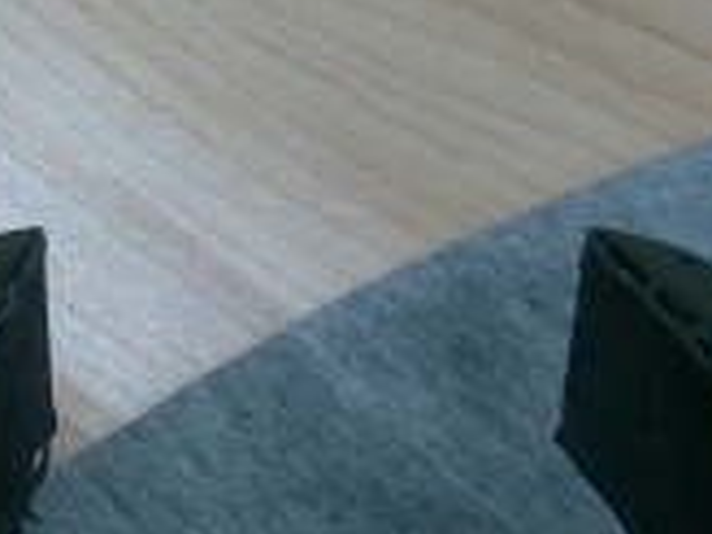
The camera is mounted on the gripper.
Guess how far the spot at (x=193, y=510) is from the lens. A rough figure will do. Use a full sentence.
From the viewpoint of this photo, the spot at (x=193, y=510) is 111 millimeters away.
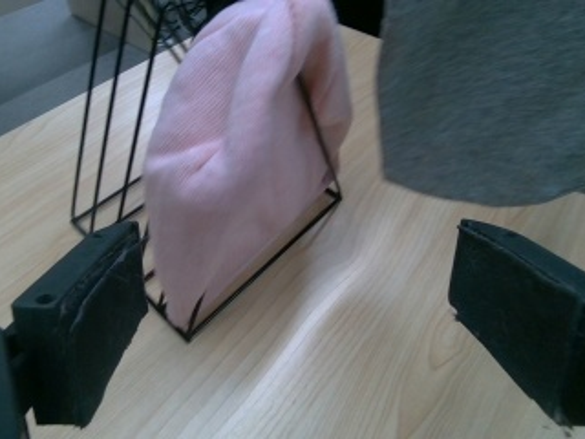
Guess how far the spot at (x=510, y=83) is from the lens. A rough figure will do. Use a full sentence.
From the viewpoint of this photo, the spot at (x=510, y=83) is 185 millimeters away.
